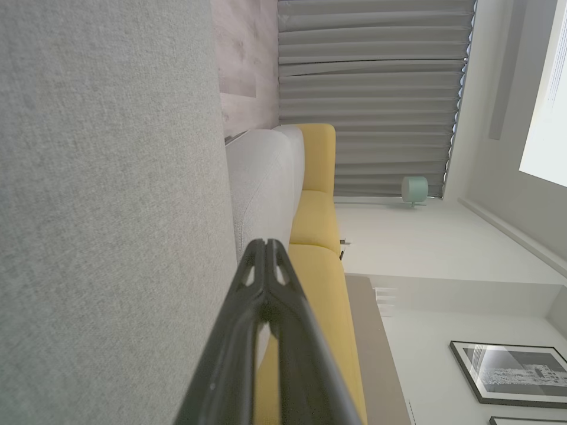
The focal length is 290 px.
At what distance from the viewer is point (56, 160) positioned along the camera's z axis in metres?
0.112

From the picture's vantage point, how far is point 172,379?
0.675 feet

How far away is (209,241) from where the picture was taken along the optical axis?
28.3 cm

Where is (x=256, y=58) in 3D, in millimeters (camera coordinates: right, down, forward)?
(-202, -1122, 2131)

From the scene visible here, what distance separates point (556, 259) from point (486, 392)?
53.14 inches

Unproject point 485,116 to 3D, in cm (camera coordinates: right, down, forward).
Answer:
(215.6, -102.5, 321.6)

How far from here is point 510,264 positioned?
2.129 meters

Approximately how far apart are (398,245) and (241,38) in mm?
1903

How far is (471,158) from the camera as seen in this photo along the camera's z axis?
11.138 feet

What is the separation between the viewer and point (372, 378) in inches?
48.76

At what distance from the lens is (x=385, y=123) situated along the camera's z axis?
11.102ft

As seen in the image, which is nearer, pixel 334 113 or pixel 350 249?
pixel 350 249

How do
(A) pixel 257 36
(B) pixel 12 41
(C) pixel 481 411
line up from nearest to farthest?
(B) pixel 12 41 → (C) pixel 481 411 → (A) pixel 257 36

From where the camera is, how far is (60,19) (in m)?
0.112

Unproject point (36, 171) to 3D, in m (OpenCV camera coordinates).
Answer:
(-0.095, -0.016, 0.103)

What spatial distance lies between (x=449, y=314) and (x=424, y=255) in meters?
0.459

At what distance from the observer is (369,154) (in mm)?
3516

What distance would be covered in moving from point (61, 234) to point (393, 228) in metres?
2.880

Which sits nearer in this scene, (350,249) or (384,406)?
(384,406)

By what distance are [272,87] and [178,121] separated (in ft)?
9.523

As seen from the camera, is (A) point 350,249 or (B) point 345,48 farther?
(B) point 345,48

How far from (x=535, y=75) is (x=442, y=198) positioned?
4.801 feet

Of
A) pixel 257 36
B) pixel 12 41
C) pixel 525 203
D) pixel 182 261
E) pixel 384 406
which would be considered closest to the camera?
pixel 12 41
